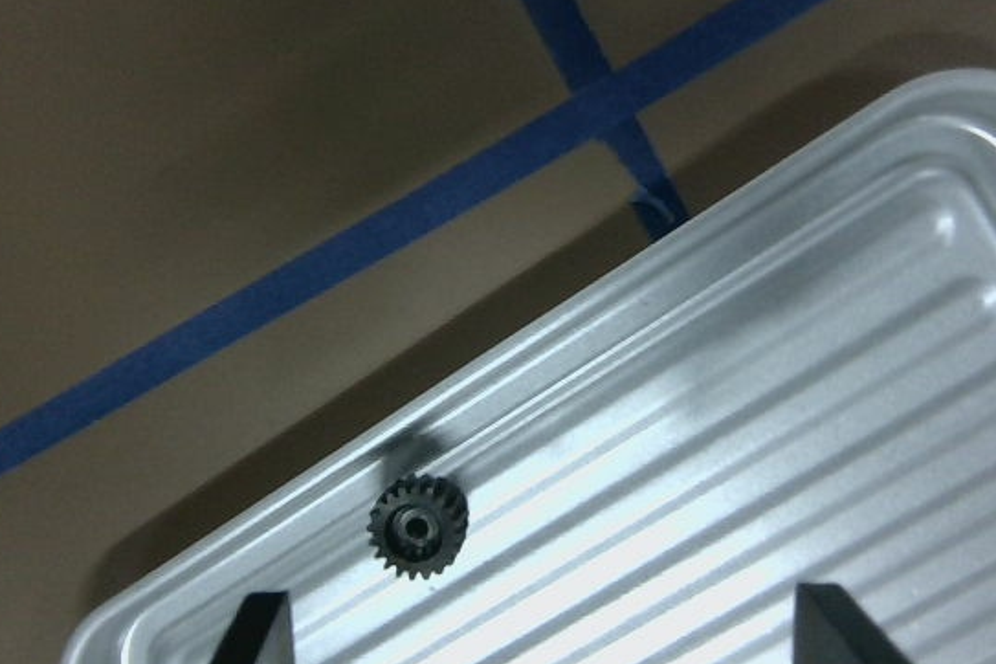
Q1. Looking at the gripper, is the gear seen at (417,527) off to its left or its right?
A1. left

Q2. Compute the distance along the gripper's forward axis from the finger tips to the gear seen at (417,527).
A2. 1.3 in

